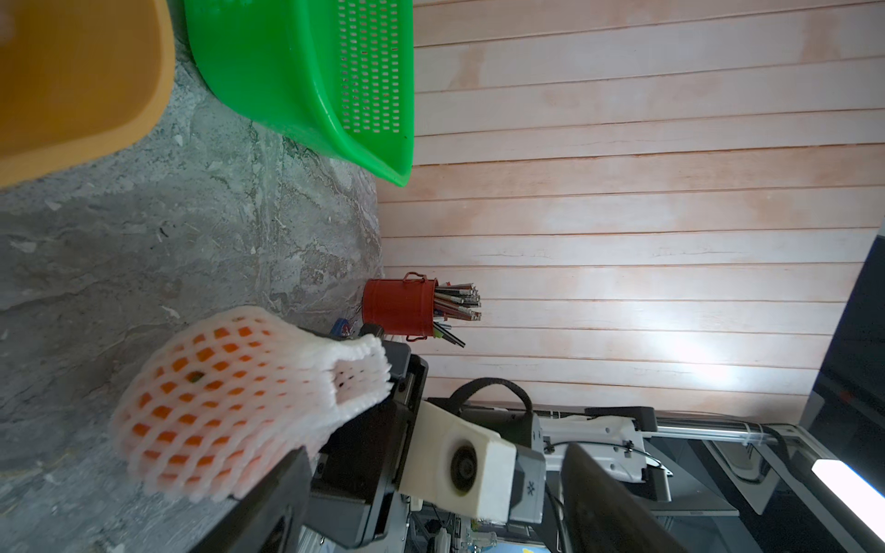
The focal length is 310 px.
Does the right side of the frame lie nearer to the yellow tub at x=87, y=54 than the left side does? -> no
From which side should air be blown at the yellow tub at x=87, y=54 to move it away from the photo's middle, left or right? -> right
